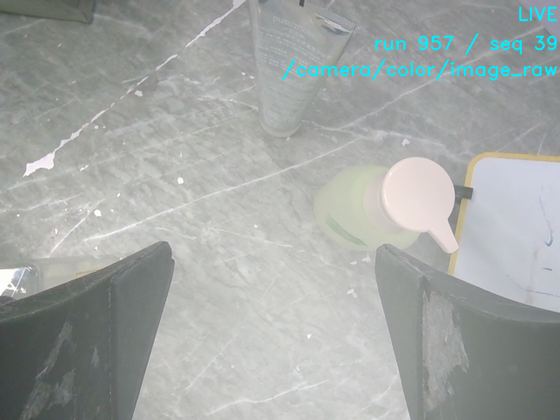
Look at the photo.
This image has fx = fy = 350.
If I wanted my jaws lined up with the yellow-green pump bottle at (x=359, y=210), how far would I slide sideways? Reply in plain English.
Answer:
The sideways correction needed to align the end effector with the yellow-green pump bottle at (x=359, y=210) is 57 mm to the right.
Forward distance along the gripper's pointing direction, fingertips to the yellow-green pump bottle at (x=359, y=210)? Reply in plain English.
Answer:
The forward offset of the yellow-green pump bottle at (x=359, y=210) from the gripper's fingertips along the approach axis is 81 mm.
